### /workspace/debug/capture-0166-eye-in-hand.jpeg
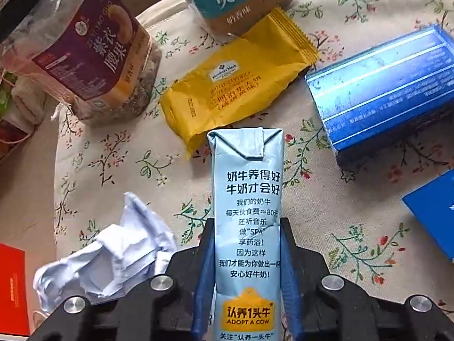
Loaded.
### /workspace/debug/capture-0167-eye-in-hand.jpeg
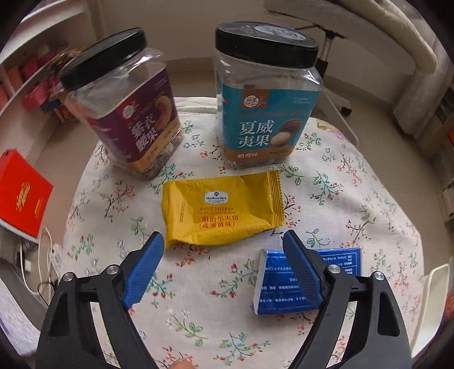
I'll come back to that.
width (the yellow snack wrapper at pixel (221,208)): 7.0 centimeters
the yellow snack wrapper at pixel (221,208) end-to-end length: 12.4 centimeters
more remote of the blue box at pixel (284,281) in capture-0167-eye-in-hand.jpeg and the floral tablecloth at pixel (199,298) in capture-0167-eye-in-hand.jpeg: The floral tablecloth
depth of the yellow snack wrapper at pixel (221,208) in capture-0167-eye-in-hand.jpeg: 17.5 centimeters
